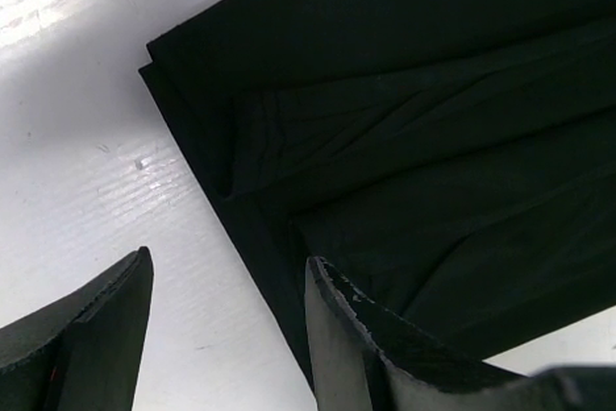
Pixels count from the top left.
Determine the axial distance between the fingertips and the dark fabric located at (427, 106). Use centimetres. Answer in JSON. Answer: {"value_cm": 9.1}
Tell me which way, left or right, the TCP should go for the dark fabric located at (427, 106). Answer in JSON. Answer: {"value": "right"}
